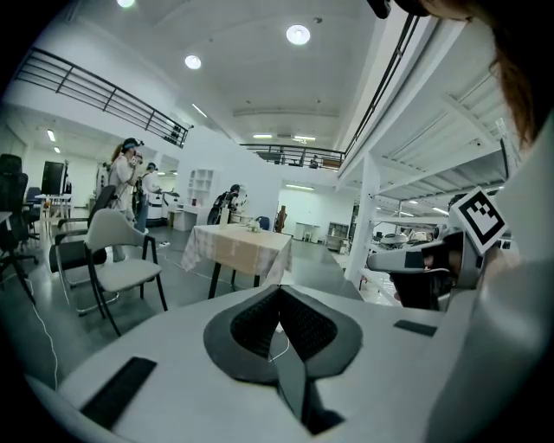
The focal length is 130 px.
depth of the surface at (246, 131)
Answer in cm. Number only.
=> 732
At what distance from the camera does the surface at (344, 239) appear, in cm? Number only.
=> 525
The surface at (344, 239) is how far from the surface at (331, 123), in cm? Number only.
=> 582
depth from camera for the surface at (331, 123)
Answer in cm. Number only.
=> 552
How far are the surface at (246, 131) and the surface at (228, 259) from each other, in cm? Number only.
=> 902
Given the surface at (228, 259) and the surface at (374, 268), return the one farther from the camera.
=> surface at (228, 259)
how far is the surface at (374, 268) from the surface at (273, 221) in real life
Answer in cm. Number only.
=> 321
